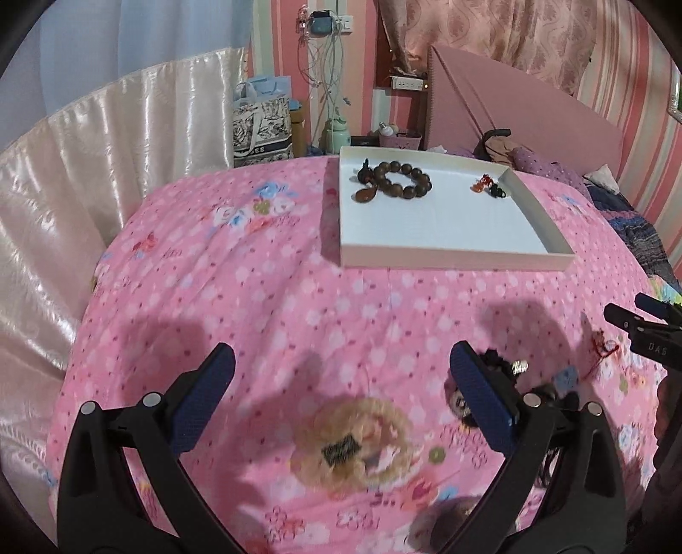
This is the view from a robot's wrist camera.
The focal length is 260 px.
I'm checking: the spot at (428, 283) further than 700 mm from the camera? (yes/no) no
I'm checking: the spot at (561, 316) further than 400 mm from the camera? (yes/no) no
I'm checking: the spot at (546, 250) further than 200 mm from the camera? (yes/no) yes
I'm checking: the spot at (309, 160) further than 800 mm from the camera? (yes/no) no
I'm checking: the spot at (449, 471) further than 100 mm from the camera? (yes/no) yes
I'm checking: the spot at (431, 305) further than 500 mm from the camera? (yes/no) no
